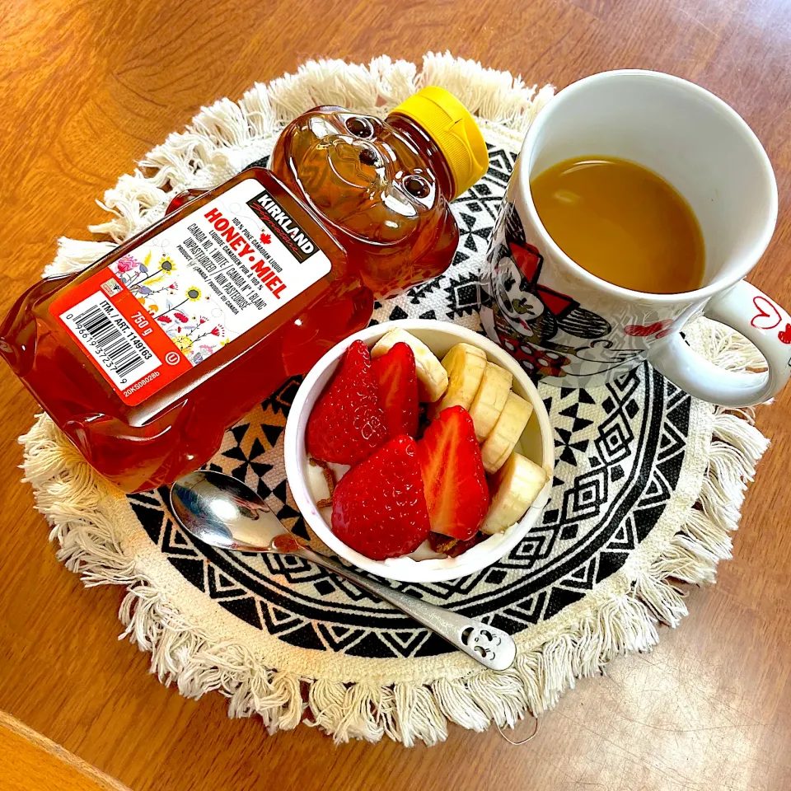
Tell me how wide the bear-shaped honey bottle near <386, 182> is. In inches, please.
Best guess: 3.1in.
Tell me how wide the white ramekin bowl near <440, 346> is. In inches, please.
Best guess: 3.8in.
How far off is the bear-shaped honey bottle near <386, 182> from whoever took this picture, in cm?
Maybe 41.5cm.
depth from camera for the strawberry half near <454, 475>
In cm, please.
It's roughly 38.3cm from the lens.
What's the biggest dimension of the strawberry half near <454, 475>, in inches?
It measures roughly 1.9in.
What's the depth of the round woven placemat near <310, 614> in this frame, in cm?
The camera is 41.9cm from the round woven placemat near <310, 614>.
